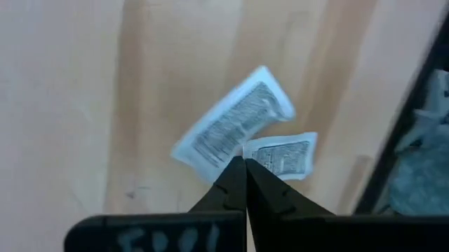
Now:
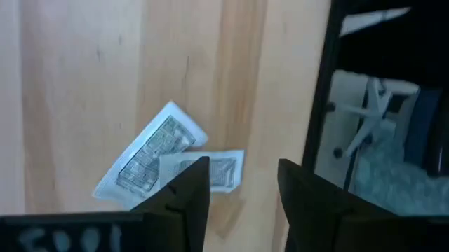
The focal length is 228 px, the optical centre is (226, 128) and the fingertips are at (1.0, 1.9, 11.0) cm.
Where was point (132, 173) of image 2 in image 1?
[210, 139]
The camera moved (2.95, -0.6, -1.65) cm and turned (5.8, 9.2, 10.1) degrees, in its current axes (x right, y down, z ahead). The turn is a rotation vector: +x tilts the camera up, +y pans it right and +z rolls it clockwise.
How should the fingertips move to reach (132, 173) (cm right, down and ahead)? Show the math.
Match in image 1: (210, 139)
Lens distortion: small
Corrected for the turn = (210, 139) rotated by (-5.8, -9.2, -10.1) degrees = (177, 169)
Disparity in x = 177 - 132 = 45 px
Pixels from centre = 177 - 226 = -49 px
Depth = (focal length * move right - pixels from centre * move ahead) / disparity = (228 * 2.95 - (-49) * (-1.65)) / 45 = (672.6 - 80.85) / 45 = 591.75 / 45 = 13.2 cm
Right of the camera = (x - centre x) * depth / focal length = (132 - 226) * 13.2 / 228 = -5.4 cm
Down from the camera = (y - centre y) * depth / focal length = (173 - 128) * 13.2 / 228 = 2.6 cm
From the fingertips = (right, down, depth) - fingertips = (-5.4, 2.6, 13.2) - (1.0, 1.9, 11.0) = (-6.4, 0.7, 2.2) cm
Is that point where the fingertips would close? no
